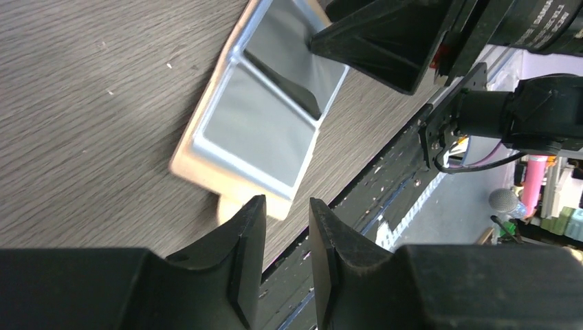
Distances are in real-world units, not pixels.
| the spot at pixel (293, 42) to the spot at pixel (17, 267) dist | 8.2 inches |
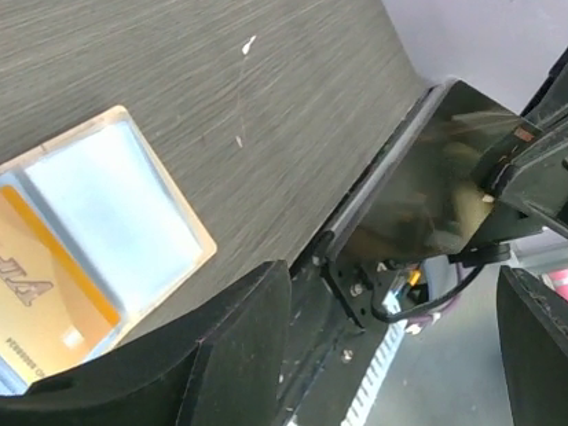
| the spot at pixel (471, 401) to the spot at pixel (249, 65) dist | 16.4 inches |
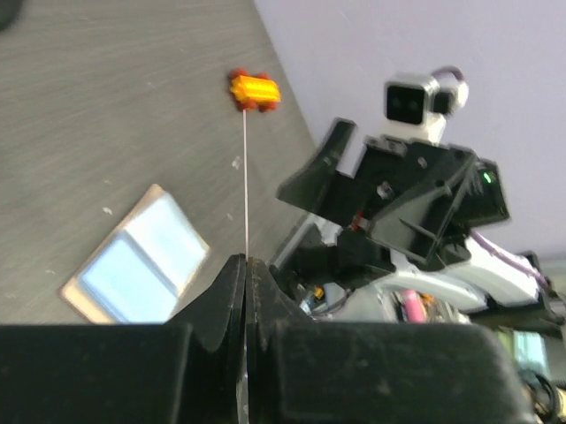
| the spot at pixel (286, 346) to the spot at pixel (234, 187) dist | 20.2 inches |
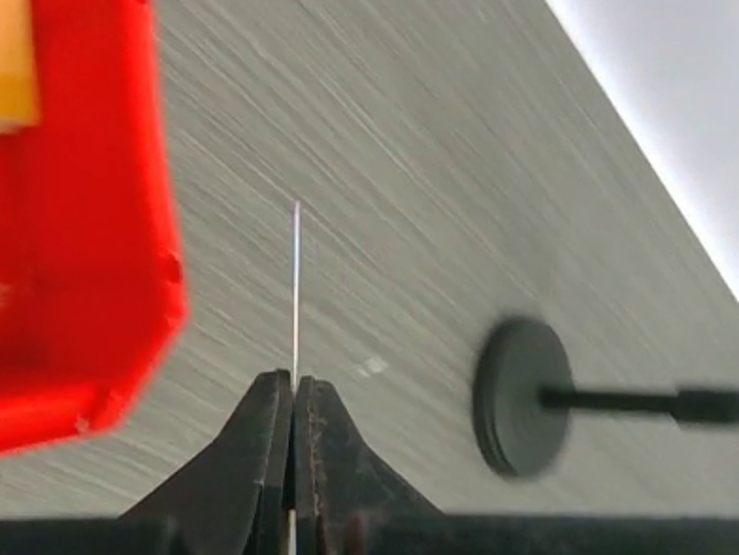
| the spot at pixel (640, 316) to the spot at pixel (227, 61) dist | 18.7 inches |
